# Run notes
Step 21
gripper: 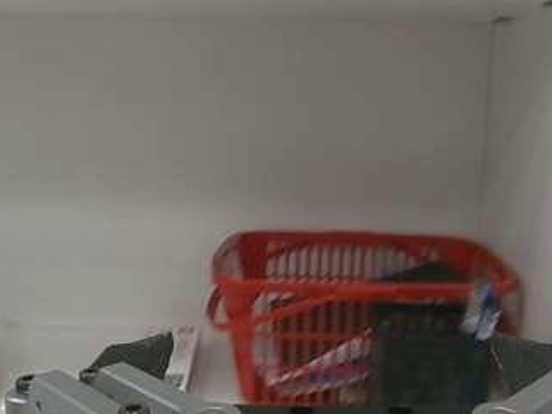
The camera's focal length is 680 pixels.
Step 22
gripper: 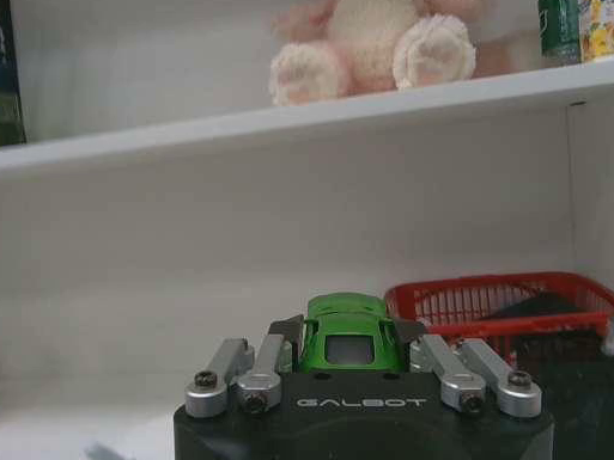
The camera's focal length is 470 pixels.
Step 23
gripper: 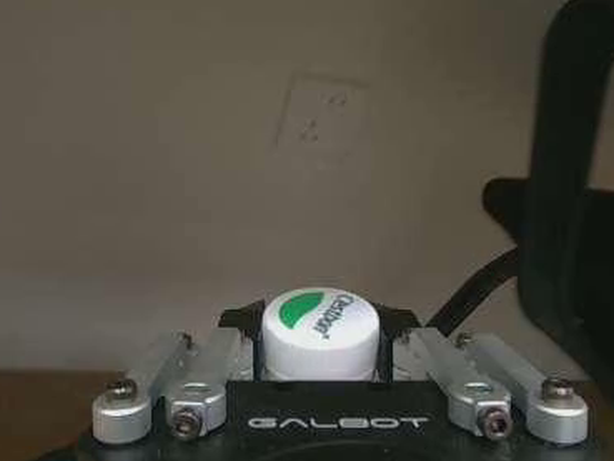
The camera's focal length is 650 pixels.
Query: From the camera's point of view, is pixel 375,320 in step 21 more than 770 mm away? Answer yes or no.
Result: no
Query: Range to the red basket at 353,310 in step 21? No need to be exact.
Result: ~514 mm
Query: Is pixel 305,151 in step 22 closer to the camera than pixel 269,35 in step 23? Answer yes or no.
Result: no
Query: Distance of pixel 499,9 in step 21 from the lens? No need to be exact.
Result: ~506 mm
